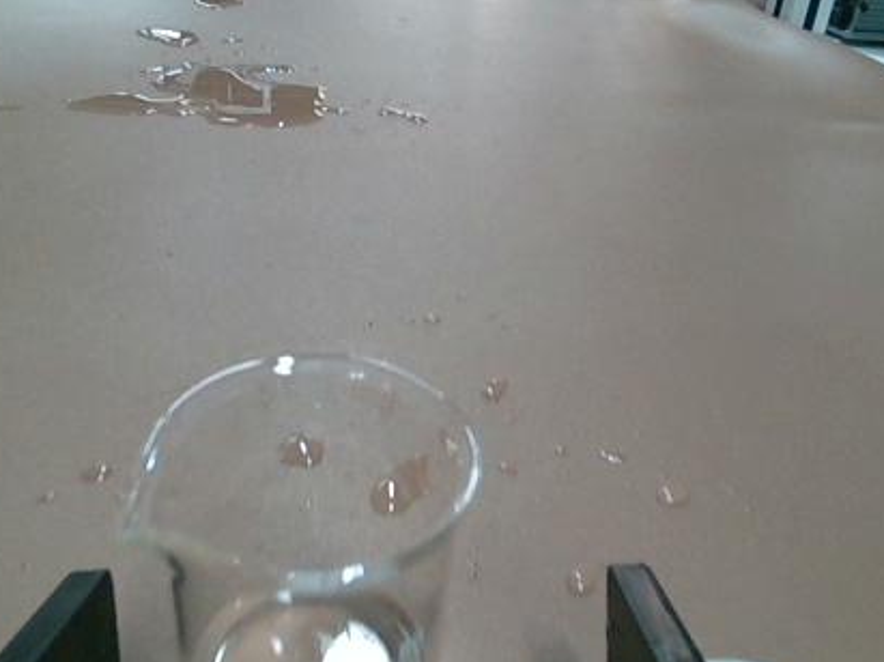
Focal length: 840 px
Operator: How far must the fingertips go to be at the cup at 302,491, in centimetres?
Robot: 4.2
Operator: Lining up with the brown spill at 403,486 — what's the left/right and up/down move for the gripper, in centimetres?
Robot: right by 0.7, up by 0.2
Operator: What forward advance puts the fingertips level with the brown spill at 403,486, in centimetres?
Robot: 4.2
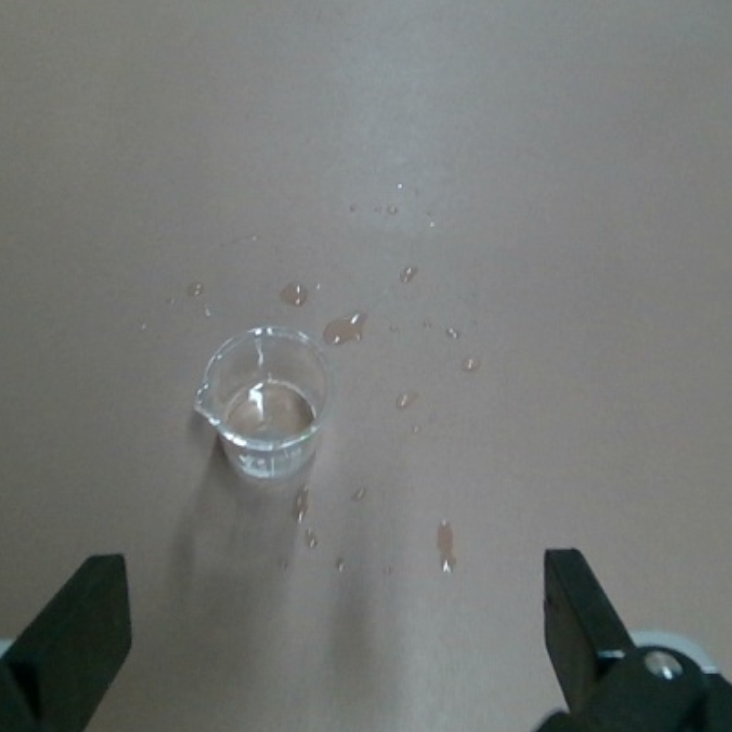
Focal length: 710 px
Operator: How far must the fingertips go to be at the cup, in centimetres?
Robot: 17.5
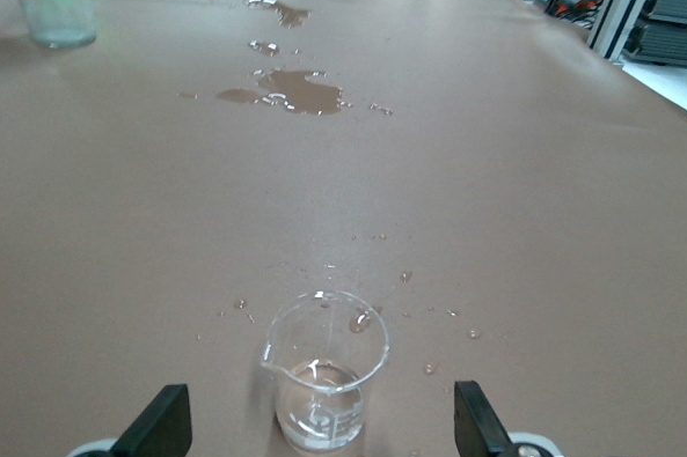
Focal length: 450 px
Operator: How far must the fingertips go to be at the cup at 326,347, in centimetres?
Robot: 8.9
